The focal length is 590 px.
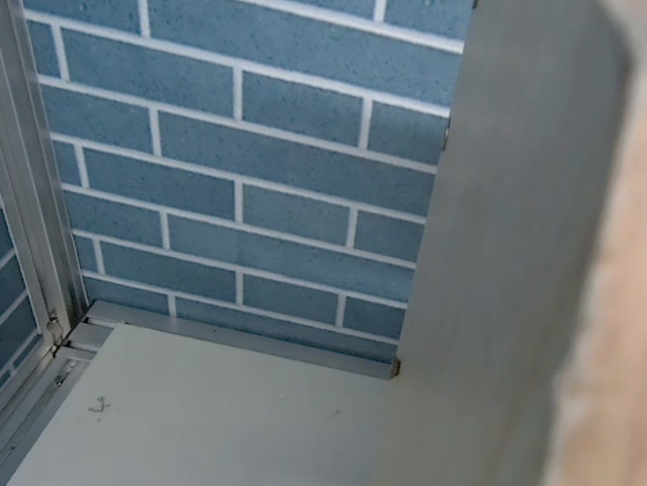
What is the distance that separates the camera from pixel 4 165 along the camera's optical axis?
0.482 m

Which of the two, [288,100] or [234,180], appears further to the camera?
[234,180]

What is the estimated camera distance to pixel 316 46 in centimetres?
40.5

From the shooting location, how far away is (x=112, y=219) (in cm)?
53.1

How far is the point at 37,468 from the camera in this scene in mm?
432

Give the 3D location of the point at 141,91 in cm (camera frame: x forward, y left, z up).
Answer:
(45.8, 12.5, 9.9)

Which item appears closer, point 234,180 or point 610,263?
point 610,263

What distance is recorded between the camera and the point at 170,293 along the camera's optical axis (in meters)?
0.559

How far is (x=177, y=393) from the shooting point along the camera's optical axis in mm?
483

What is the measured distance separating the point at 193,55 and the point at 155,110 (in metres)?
0.055

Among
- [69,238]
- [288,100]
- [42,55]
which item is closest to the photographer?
[288,100]

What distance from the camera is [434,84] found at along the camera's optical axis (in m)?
0.397

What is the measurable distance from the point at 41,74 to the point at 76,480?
0.882 ft

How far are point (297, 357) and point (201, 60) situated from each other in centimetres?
23.6

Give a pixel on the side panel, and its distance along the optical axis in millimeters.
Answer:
[635,295], 40 millimeters

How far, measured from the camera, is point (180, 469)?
0.429m

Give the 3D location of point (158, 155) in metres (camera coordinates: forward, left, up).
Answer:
(0.484, 0.121, 0.060)

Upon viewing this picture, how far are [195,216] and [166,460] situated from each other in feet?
0.587
